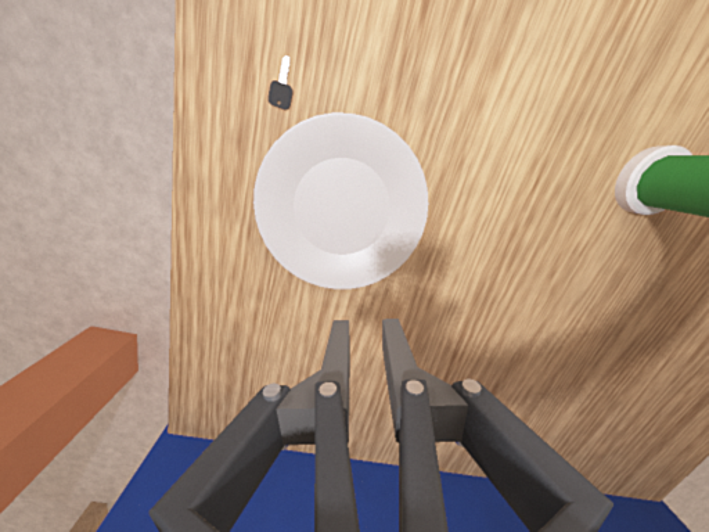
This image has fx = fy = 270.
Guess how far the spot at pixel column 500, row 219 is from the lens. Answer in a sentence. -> The distance between the lens and the spot at pixel column 500, row 219 is 40.2 cm.
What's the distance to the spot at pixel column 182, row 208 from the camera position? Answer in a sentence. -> The depth of the spot at pixel column 182, row 208 is 38.1 cm.
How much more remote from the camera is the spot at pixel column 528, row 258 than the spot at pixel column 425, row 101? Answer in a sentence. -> The spot at pixel column 528, row 258 is more remote from the camera than the spot at pixel column 425, row 101 by 8.3 cm.
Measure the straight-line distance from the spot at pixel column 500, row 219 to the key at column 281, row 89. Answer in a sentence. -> In the real scene, the spot at pixel column 500, row 219 and the key at column 281, row 89 are separated by 34.3 cm, point to point.
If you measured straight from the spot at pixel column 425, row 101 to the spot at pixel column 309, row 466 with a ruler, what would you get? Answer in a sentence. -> distance from the spot at pixel column 425, row 101 to the spot at pixel column 309, row 466 is roughly 66.6 cm
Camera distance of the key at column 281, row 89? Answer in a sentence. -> The z-distance from the camera to the key at column 281, row 89 is 33.1 cm.
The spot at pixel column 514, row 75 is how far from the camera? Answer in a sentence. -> The depth of the spot at pixel column 514, row 75 is 33.6 cm.
